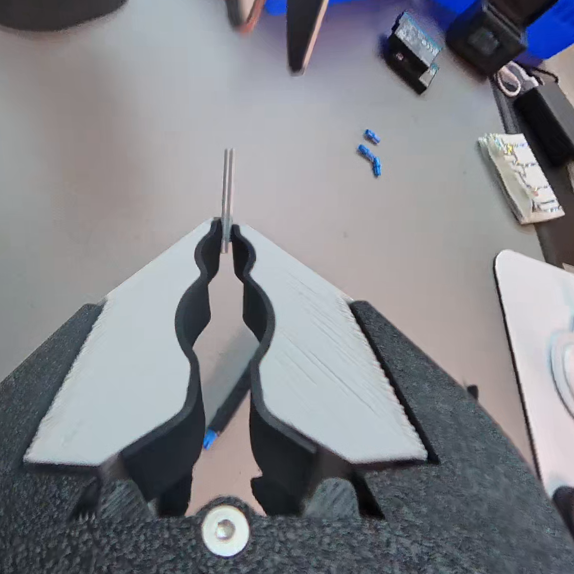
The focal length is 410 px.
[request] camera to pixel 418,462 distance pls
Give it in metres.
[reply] 0.069 m
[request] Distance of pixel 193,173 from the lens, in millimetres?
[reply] 254 mm
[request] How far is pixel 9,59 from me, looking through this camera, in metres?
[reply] 0.207 m
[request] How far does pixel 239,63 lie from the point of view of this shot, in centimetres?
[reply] 30.8 cm
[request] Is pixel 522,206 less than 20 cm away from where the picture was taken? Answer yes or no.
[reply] No
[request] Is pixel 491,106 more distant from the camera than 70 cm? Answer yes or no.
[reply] No
